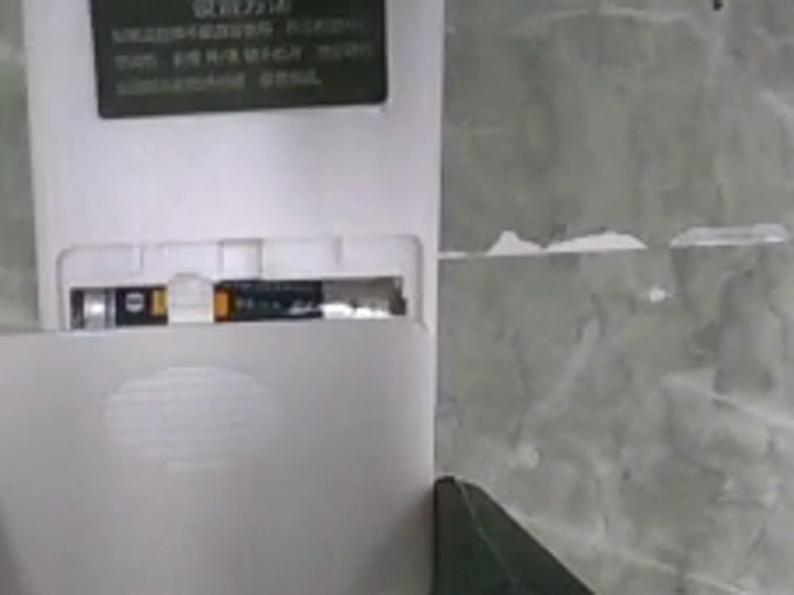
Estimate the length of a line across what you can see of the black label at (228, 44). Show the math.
Actual size ≈ 3.6 cm
Edge pixels: (97, 51), (383, 36)
Size in pixels = √((383 - 97)² + (51 - 36)²) = 286 px
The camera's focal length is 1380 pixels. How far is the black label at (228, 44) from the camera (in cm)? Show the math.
Distance = focal length × actual size / size in pixels = 1380 × 3.6 / 286 = 17.4 cm
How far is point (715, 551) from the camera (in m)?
0.221
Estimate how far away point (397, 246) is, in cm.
18.4
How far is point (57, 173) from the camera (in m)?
0.177
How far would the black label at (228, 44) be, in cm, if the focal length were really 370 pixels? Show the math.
Distance = focal length × actual size / size in pixels = 370 × 3.6 / 286 = 4.7 cm
